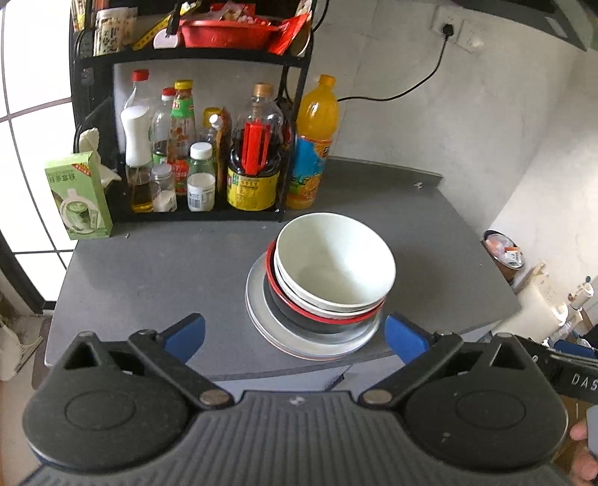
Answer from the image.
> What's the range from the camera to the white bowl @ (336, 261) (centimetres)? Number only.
42
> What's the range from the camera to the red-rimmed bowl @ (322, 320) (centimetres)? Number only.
32
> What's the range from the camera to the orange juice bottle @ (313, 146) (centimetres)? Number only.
51
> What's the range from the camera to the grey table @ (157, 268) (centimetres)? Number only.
44
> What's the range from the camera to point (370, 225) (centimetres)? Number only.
64
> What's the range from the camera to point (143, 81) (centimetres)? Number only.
43
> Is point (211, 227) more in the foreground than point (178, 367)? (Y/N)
N.
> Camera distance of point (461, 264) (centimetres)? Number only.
61
